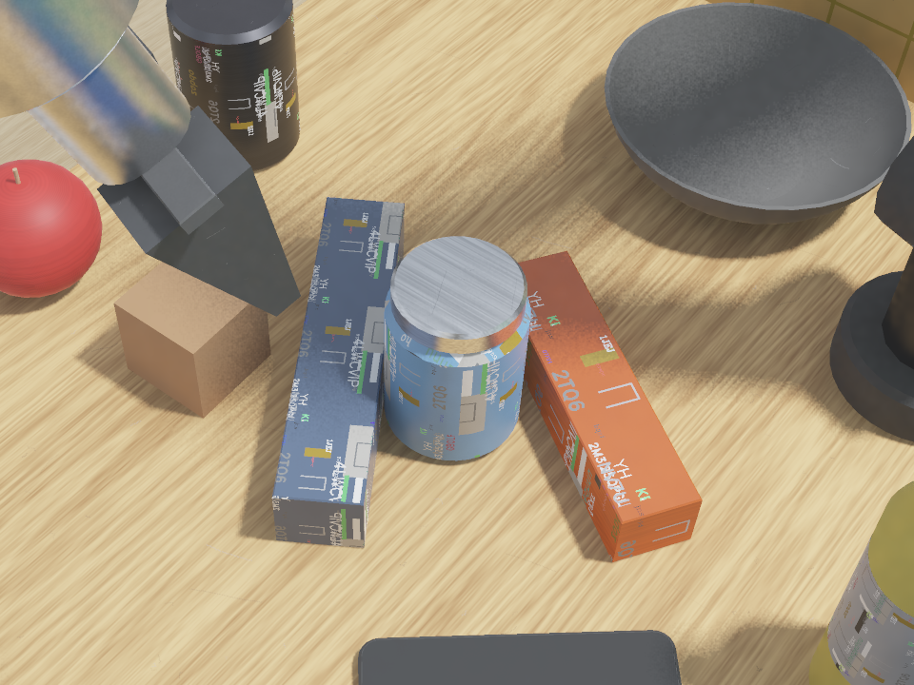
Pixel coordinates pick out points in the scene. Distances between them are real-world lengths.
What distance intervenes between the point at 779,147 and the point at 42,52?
683 mm

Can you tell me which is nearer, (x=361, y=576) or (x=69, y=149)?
(x=69, y=149)

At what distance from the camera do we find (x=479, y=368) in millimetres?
738

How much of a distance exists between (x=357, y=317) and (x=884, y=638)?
0.324 metres

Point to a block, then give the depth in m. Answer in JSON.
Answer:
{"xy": [190, 337], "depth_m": 0.779}

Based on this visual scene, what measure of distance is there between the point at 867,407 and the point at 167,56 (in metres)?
1.359

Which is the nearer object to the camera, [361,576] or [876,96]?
[361,576]

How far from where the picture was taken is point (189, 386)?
0.800 m

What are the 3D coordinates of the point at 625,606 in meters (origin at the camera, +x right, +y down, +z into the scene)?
(0.085, 0.134, 0.753)

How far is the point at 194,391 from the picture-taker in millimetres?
800

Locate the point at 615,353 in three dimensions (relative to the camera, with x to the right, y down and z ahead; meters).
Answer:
(0.086, 0.006, 0.807)

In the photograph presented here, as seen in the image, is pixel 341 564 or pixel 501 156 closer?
pixel 341 564

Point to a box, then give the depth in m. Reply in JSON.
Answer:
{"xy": [339, 379], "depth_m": 0.784}

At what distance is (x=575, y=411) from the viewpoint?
78.1 cm

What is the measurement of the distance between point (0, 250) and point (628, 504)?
1.203 feet

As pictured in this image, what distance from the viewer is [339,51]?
101.2cm

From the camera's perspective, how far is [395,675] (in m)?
0.715

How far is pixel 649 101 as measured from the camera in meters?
0.966

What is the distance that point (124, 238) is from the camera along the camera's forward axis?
2.943ft
